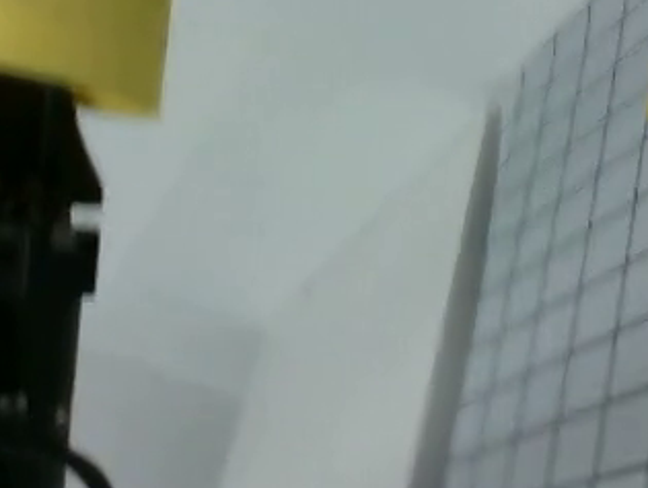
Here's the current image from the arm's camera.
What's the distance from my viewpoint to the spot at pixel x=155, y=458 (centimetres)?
Somewhere near 159.2 cm.
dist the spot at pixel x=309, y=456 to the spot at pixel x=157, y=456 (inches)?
18.9 in or so.
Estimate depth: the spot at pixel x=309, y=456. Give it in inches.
The camera is 45.8 in from the spot at pixel x=309, y=456.
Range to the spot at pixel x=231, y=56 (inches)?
I'd say 42.5 in.
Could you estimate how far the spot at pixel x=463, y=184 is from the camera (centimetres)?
Roughly 100.8 cm.
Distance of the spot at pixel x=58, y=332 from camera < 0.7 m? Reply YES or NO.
YES
